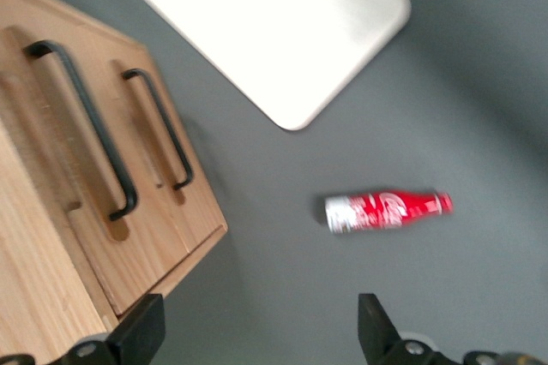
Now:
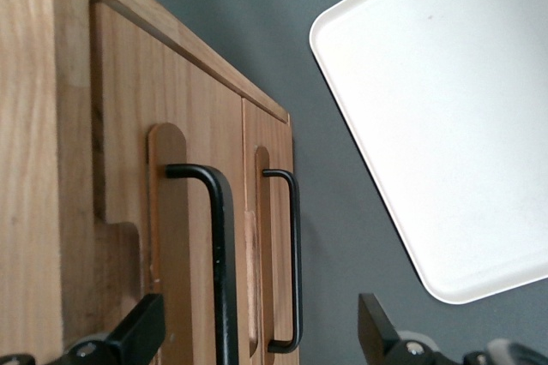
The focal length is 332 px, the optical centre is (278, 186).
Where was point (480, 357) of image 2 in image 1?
on the gripper
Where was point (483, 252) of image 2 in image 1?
[305, 87]
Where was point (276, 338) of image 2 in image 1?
[180, 185]
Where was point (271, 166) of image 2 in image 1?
[132, 76]
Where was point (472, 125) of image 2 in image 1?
[266, 2]
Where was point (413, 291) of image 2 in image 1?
[275, 133]
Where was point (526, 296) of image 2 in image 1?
[340, 104]
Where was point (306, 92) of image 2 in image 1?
[147, 21]
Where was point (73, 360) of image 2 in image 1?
on the gripper
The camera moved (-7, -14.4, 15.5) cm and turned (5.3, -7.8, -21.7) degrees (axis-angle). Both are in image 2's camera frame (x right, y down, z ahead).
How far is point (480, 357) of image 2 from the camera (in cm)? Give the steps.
Match in image 1: it moves with the camera, so can't triangulate
Depth ≈ 8.9 cm
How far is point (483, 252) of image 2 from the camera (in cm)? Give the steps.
Match in image 1: (305, 87)
Lens distortion: small
Corrected for the turn = (305, 87) rotated by (-5.3, 7.8, 21.7) degrees = (379, 142)
Disparity in y = 142 - 252 = -110 px
Pixels from centre = 142 - 186 = -44 px
Depth = (focal length · move down - pixels from centre · move ahead) / disparity = (332 · (-14.4) - (-44) · 15.5) / (-110) = (-4780.8 - (-682)) / (-110) = -4098.8 / (-110) = 37.3 cm
